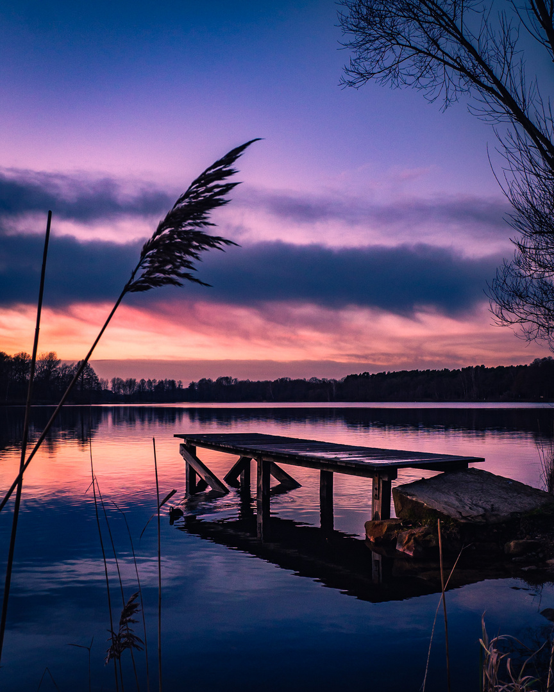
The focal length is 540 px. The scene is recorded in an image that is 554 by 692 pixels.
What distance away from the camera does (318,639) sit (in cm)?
737

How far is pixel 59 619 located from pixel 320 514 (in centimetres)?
836

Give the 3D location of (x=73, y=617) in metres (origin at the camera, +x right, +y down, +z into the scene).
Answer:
(-3.10, 4.14, 8.28)

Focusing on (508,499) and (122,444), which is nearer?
(508,499)

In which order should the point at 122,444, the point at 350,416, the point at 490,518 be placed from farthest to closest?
the point at 350,416 → the point at 122,444 → the point at 490,518

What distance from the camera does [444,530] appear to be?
36.2ft

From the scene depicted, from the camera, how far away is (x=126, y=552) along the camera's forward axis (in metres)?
12.0

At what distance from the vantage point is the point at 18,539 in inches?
508

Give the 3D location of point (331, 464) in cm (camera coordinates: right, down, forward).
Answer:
(129, 283, 1295)

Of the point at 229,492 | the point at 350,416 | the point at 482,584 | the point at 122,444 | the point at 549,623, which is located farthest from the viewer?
the point at 350,416

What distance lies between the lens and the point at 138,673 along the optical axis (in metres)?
6.89

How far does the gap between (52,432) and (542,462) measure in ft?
121

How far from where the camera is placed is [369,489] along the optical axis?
776 inches

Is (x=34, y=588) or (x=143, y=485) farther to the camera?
(x=143, y=485)

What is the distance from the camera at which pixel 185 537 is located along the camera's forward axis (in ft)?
42.2

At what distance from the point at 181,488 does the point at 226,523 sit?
610cm

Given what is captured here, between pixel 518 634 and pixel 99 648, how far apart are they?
560 centimetres

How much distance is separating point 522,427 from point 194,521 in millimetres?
44372

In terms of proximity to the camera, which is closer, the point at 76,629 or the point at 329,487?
the point at 76,629

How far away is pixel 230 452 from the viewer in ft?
56.0

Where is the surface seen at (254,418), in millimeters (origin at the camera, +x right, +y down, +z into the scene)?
(-2918, 9515, 71750)

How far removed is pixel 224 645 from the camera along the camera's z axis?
7.32 meters

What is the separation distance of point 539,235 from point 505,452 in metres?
22.0
